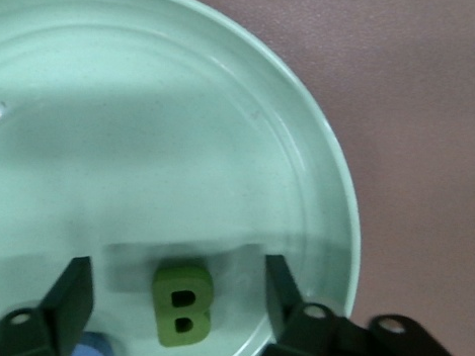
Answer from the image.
fingers-to-mint green plate at (67, 115) vertical offset, gripper frame: 6.5 centimeters up.
the mint green plate at (67, 115) left-right relation to gripper: Left.
